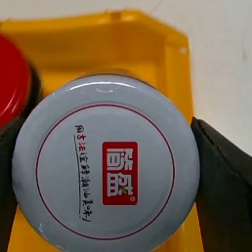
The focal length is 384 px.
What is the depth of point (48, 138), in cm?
11.8
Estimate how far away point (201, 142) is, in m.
0.13
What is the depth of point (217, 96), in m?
0.33
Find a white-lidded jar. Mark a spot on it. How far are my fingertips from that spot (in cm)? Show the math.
Where the fingertips would meet: at (109, 128), depth ≈ 14.9 cm
White-lidded jar: at (106, 140), depth ≈ 11.7 cm
Ahead = object depth - fingertip depth = 11.7 - 14.9 = -3.2 cm
Right of the fingertips ≈ 0.1 cm
Down from the fingertips ≈ 0.0 cm
Total distance = sqrt(ahead^2 + right^2 + down^2) = sqrt((-3.2)^2 + 0.1^2 + 0.0^2) = 3.2 cm
